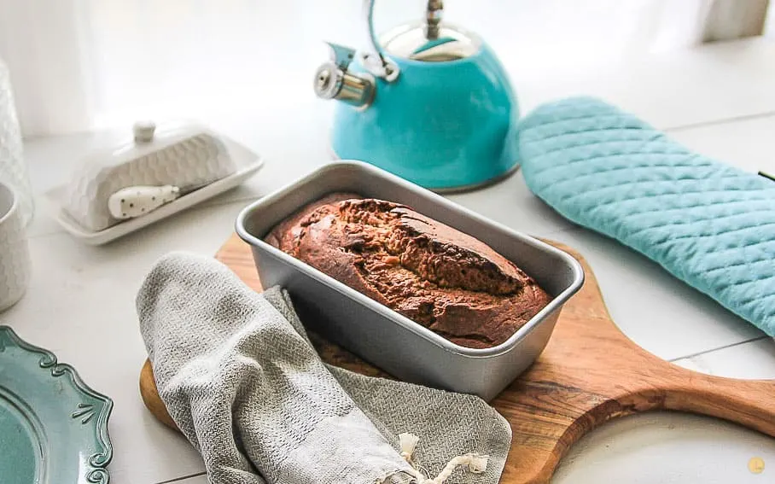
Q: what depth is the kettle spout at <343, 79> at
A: About 1.119 metres
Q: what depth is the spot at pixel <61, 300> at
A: About 1.046 metres
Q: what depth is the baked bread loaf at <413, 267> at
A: About 0.957 metres
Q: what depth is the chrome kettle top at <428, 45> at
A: About 1.128 metres
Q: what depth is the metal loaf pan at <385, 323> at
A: About 0.916 metres
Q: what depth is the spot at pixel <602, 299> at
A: About 1.036 metres
